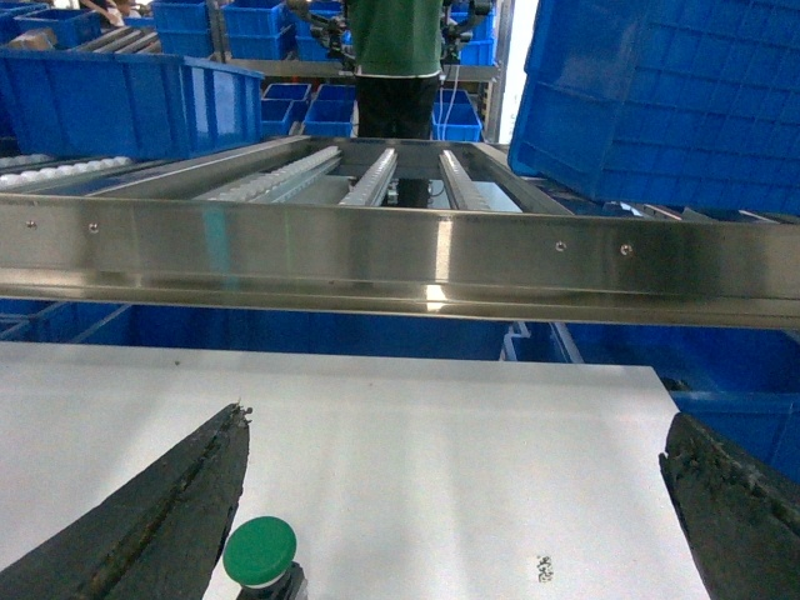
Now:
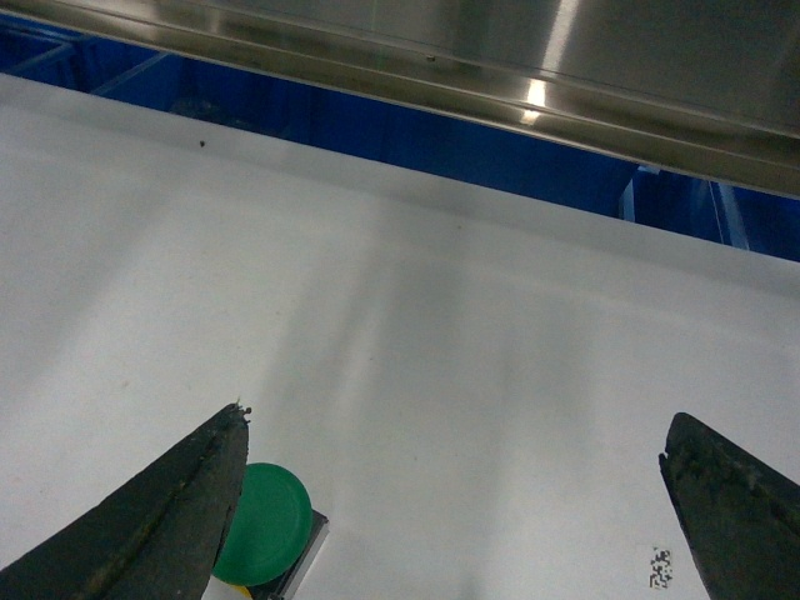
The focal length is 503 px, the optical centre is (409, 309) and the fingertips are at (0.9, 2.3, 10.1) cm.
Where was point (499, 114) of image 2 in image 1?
[394, 307]
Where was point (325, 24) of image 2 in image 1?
[251, 273]
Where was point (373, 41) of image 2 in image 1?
[288, 278]
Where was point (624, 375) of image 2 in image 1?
[500, 454]
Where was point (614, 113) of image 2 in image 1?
[482, 295]
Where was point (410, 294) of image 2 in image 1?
[341, 432]
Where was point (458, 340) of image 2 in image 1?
[379, 454]
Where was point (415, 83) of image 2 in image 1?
[325, 298]
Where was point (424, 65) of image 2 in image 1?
[328, 287]
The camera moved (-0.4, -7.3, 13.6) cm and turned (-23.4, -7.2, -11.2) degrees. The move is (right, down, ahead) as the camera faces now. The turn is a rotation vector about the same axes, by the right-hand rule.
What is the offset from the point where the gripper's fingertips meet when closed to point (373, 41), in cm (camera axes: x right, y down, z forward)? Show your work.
Match in image 1: (288, 278)
Lens distortion: small
Corrected for the turn = (288, 278) rotated by (23.4, 7.2, 11.2) degrees = (374, 38)
Parallax in y = 38 - 41 = -3 px, too small to triangulate
Estimated depth ≈ 27.6 cm
Right of the camera = (x - centre x) * depth / focal length = (373 - 409) * 27.6 / 503 = -2.0 cm
Down from the camera = (y - centre y) * depth / focal length = (41 - 309) * 27.6 / 503 = -14.7 cm
From the fingertips = (right, down, depth) - fingertips = (-2.0, -14.7, 27.6) - (0.9, 2.3, 10.1) = (-2.9, -17.0, 17.5) cm
Would closing now pinch that exact spot? no
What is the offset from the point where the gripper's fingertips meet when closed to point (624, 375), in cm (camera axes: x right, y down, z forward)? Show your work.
Match in image 1: (500, 454)
Lens distortion: small
Corrected for the turn = (500, 454) rotated by (23.4, 7.2, 11.2) degrees = (553, 267)
Parallax in y = 267 - 375 = -108 px
Pixels from centre = 267 - 309 = -42 px
Depth = (focal length * move down - pixels from centre * move ahead) / parallax = (503 * (-7.3) - (-42) * 13.6) / (-108) = (-3671.9 - (-571.2)) / (-108) = -3100.7 / (-108) = 28.7 cm
Right of the camera = (x - centre x) * depth / focal length = (624 - 409) * 28.7 / 503 = 12.3 cm
Down from the camera = (y - centre y) * depth / focal length = (375 - 309) * 28.7 / 503 = 3.8 cm
From the fingertips = (right, down, depth) - fingertips = (12.3, 3.8, 28.7) - (0.9, 2.3, 10.1) = (11.4, 1.5, 18.6) cm
Would closing now pinch that exact spot? no
